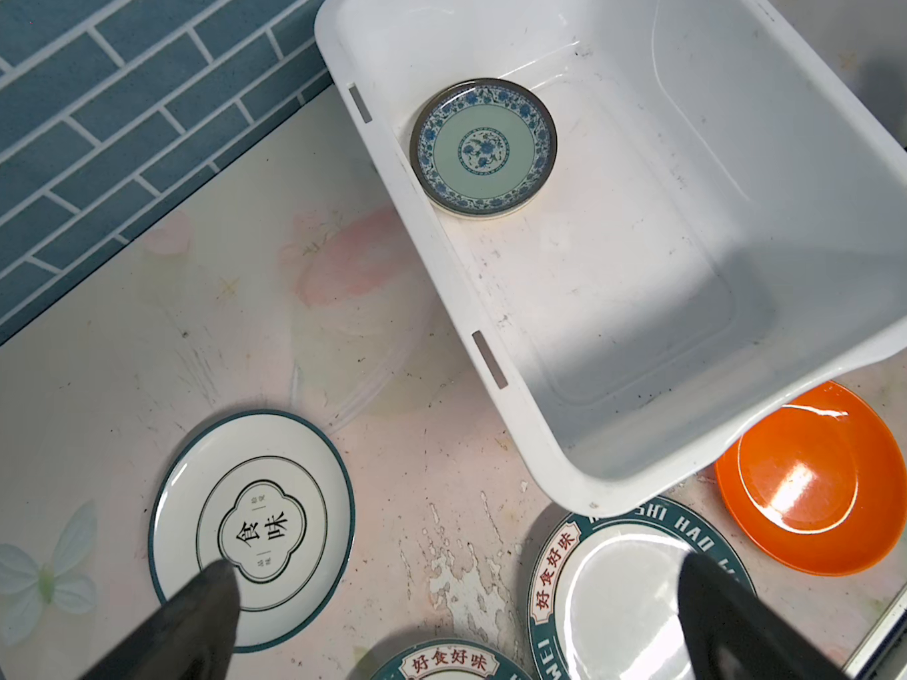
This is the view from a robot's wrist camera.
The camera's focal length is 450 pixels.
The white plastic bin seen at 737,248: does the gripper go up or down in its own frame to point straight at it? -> down
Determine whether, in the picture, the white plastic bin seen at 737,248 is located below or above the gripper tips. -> above
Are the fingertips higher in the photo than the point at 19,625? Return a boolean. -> true
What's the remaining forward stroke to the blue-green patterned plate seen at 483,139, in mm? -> 434mm
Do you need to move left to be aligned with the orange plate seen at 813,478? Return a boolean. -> false
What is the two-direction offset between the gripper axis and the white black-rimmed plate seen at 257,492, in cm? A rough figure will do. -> 17cm left and 22cm down
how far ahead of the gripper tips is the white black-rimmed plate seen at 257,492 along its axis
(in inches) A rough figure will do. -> 9in
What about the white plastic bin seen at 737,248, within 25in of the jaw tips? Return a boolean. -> true
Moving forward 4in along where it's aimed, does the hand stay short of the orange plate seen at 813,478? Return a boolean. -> true
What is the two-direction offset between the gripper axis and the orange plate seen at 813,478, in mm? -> 311mm right and 198mm down
